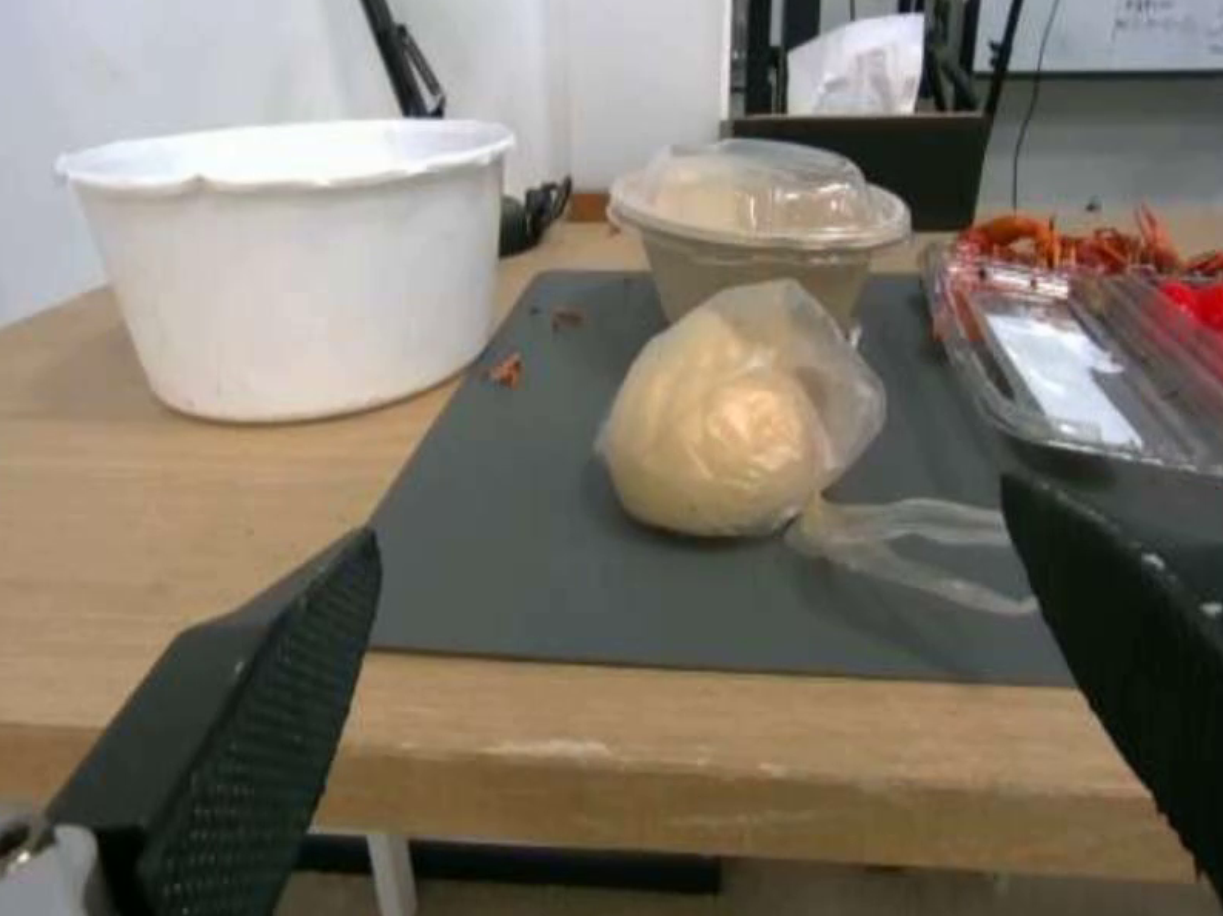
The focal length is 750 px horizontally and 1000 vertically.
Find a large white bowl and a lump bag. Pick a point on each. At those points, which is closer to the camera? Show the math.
Large white bowl: at (294, 262), depth ≈ 33.1 cm
Lump bag: at (724, 430), depth ≈ 25.1 cm
Comparison: 25.1 < 33.1
Answer: lump bag
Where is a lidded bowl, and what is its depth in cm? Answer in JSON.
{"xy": [757, 228], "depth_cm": 35.2}
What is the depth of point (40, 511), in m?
0.31
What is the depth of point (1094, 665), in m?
0.10
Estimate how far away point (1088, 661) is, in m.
0.10
